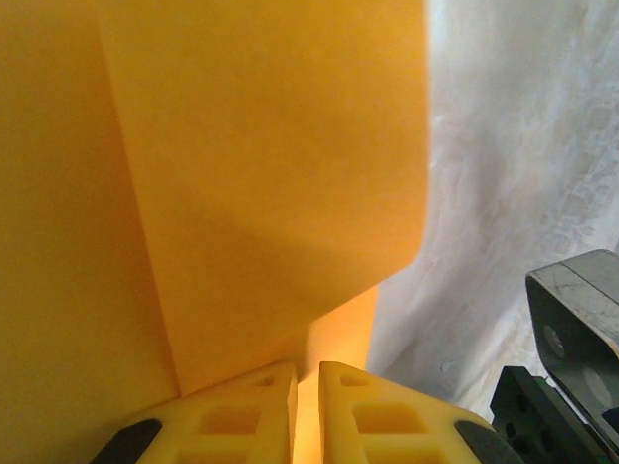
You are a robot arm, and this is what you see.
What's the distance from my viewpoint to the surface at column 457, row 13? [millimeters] 98 mm
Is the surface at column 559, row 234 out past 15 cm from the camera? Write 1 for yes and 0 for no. 1
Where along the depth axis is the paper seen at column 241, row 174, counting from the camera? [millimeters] 65 mm
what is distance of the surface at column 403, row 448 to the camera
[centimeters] 5.8 cm
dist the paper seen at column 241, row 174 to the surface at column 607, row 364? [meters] 0.096 m
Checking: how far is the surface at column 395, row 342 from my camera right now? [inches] 5.1 in
